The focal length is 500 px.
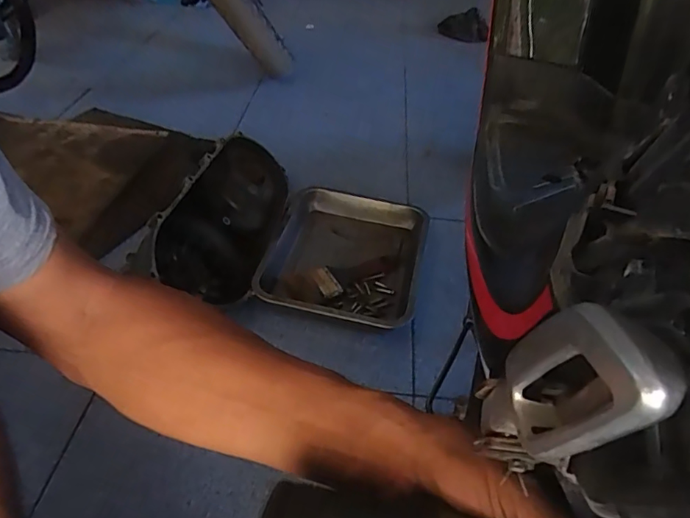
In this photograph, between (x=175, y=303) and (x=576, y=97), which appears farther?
(x=576, y=97)

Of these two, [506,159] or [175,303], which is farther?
[506,159]

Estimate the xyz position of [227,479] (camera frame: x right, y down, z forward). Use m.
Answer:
(-0.132, 0.249, 0.567)

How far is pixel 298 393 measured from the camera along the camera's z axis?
295 millimetres

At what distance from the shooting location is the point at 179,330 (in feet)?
1.046

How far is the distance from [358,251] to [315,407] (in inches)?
24.76

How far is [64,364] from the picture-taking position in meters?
0.337

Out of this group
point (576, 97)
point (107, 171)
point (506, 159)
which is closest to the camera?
point (506, 159)

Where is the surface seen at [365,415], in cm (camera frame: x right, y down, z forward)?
(1.2, 8.7, 28.1)

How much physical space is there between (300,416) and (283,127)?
160.8cm

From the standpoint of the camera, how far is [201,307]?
1.126ft

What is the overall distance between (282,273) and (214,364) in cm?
51.2

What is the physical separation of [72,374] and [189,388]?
0.322ft

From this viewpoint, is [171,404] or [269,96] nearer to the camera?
[171,404]

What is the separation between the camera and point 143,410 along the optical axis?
1.055 feet

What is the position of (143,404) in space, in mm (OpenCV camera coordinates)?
(-128, 92, 318)

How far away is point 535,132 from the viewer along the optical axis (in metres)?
0.639

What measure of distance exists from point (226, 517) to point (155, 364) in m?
0.311

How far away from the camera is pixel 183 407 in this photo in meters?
0.305

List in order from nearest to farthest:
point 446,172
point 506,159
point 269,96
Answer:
point 506,159
point 446,172
point 269,96

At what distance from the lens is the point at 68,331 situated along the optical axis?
12.79 inches

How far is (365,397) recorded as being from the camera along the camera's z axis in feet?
0.948

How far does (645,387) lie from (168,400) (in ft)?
0.911
